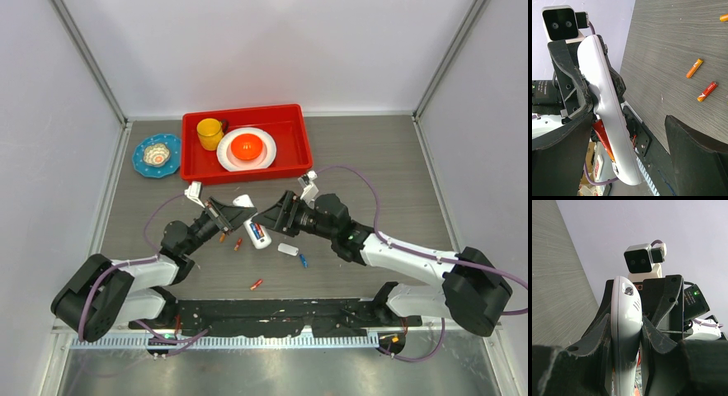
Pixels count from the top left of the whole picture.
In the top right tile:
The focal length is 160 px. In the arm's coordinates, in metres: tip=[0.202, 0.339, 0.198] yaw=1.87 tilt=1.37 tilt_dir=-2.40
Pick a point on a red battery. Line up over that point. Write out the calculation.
Red battery: at (601, 136)
Where the gripper would land: (628, 117)
Offset right in the picture ≈ -0.009 m
Offset up in the picture ≈ -0.018 m
Picture right, in the arm's axes = (cos(yaw), sin(yaw)) = (cos(1.87), sin(1.87)) = (-0.295, 0.956)
Picture up, in the arm's axes = (-sin(yaw), cos(yaw)) = (-0.956, -0.295)
Move = offset right · picture right + offset up · picture up = -0.009 · (-0.295, 0.956) + (-0.018) · (-0.956, -0.295) = (0.020, -0.003) m
New position = tip + move = (0.202, 0.339) + (0.020, -0.003) = (0.222, 0.336) m
Length of the move = √(0.020² + (-0.003)²) = 0.02022 m
Already lined up (within 0.02 m)? 0.02022 ≥ 0.02, so no
